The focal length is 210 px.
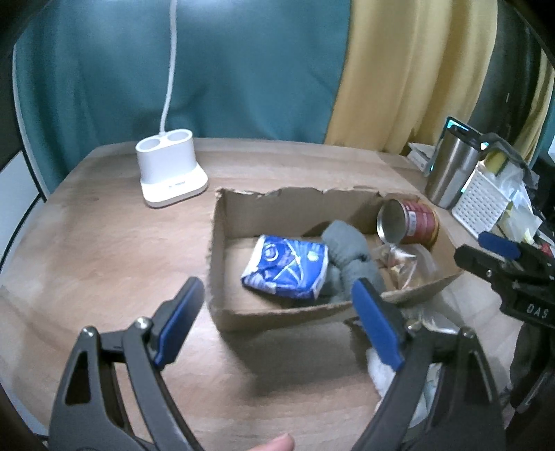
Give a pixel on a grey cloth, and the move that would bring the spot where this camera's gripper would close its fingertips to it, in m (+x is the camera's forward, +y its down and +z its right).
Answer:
(347, 246), offset (0.068, -0.015, 0.069)

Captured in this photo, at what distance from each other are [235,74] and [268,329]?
0.42 meters

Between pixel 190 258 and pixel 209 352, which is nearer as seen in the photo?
pixel 209 352

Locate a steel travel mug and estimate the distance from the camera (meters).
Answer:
(451,167), 0.288 meters

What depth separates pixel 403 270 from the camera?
0.610 ft

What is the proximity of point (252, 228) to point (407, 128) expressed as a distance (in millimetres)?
513

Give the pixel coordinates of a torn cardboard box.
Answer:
(229, 309)

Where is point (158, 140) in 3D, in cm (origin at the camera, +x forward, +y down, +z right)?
(26.7, -12.9, -17.8)

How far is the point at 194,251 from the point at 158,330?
0.556 feet

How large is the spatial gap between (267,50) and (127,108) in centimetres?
32.6

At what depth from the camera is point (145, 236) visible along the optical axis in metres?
0.23

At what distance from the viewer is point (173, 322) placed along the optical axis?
0.07m

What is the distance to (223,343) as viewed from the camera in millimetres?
163

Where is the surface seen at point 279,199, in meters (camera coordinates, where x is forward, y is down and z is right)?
(0.214, -0.027, 0.003)

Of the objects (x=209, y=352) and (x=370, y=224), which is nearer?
(x=209, y=352)

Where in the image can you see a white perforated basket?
(482, 194)

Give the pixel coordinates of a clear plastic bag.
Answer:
[406, 260]

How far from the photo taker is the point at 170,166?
11.05 inches

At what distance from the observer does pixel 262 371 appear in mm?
149

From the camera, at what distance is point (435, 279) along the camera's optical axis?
169 millimetres

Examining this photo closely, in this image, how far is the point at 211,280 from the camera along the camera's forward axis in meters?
0.14

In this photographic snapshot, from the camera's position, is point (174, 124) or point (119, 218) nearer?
point (119, 218)
